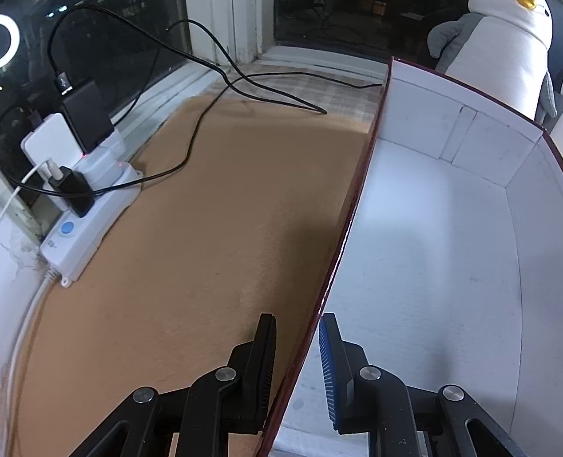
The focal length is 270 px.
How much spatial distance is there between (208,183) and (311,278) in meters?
0.134

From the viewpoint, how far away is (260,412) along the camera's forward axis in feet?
0.210

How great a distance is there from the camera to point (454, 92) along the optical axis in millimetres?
205

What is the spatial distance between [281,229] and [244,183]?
2.48 inches

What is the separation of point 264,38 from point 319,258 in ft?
1.421

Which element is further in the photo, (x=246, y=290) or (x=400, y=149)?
(x=400, y=149)

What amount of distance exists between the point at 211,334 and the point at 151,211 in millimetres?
130

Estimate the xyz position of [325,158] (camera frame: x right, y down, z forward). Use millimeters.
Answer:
(44, -72, 270)

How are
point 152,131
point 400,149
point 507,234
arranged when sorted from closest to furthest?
1. point 507,234
2. point 400,149
3. point 152,131

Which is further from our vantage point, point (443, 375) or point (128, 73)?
point (128, 73)

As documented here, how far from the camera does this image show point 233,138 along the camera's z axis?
0.290m

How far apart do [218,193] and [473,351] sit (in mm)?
252

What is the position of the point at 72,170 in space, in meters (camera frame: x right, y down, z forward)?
(-0.185, -0.056, 0.185)

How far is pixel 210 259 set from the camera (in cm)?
20.3

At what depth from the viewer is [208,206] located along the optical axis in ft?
0.766

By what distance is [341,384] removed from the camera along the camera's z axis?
71 millimetres

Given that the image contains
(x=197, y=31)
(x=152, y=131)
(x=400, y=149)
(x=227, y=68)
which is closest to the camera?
(x=400, y=149)

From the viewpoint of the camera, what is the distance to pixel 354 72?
1.330 ft

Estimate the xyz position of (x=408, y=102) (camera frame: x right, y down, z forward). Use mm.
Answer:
(128, -134, 239)

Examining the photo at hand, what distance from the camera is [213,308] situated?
0.180 metres

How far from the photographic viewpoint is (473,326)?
16.3 cm

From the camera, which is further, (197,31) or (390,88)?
(197,31)

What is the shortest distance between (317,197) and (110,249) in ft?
0.631
